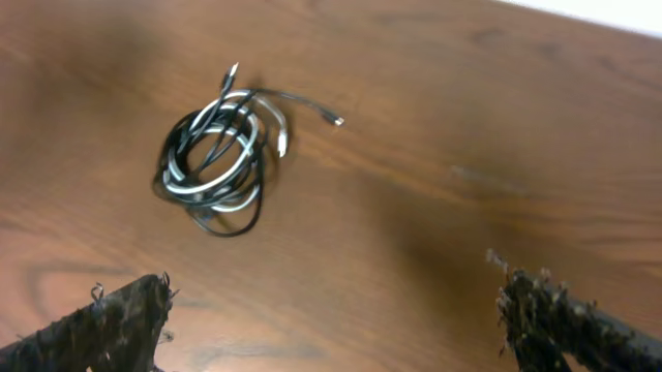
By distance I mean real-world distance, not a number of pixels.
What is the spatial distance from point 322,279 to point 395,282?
71 mm

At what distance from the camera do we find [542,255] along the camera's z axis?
1.087 feet

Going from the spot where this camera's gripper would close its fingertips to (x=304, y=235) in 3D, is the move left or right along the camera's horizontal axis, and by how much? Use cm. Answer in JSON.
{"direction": "left", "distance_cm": 2.3}

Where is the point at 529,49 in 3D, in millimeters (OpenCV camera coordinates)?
(270, -182, 446)

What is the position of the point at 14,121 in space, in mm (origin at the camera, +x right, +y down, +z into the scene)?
(-378, -76, 402)

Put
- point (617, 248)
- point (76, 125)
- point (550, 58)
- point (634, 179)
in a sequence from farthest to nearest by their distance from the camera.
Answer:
point (550, 58), point (76, 125), point (634, 179), point (617, 248)

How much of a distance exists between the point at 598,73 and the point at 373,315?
0.421 meters

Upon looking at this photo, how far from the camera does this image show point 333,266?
1.078 feet

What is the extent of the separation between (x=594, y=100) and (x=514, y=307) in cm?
45.0

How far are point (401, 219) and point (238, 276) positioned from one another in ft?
0.568

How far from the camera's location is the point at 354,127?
1.297ft

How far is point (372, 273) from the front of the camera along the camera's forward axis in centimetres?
32.5

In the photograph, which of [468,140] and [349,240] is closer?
[349,240]

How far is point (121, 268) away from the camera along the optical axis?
1.076 feet

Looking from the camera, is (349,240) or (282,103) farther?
(282,103)

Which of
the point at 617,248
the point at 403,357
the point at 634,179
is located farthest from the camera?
the point at 634,179

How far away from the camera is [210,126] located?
383mm

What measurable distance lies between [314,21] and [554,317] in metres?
0.478

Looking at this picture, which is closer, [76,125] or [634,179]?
[634,179]

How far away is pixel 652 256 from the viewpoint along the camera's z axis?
0.330 m

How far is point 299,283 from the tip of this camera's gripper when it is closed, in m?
0.236

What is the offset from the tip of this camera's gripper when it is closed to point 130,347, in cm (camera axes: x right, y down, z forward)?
(-4.9, 0.6, -1.2)

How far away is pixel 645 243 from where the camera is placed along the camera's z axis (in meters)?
0.336

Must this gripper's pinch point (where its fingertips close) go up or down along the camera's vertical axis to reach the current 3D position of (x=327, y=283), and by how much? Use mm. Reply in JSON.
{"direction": "down", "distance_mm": 60}

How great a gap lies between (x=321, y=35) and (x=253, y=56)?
0.315ft

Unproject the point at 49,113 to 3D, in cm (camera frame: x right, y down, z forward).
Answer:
(-34.1, -8.7, 40.6)

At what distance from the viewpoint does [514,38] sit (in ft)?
1.489
